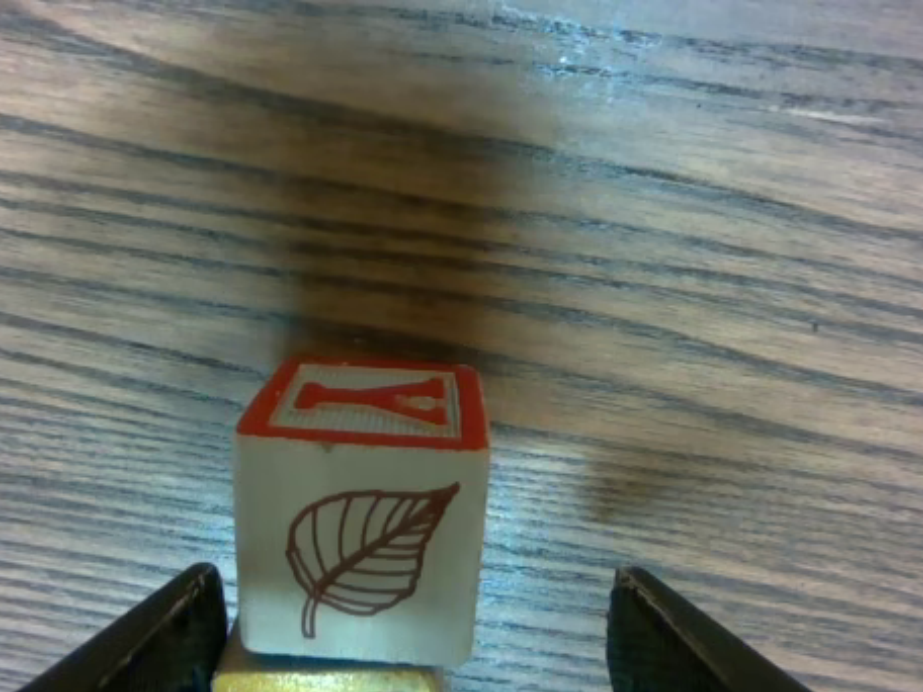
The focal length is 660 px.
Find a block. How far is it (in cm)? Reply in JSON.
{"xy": [363, 456], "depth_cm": 7.3}
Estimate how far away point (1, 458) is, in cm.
11.0
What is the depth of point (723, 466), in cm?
10.5
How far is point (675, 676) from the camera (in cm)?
7.2
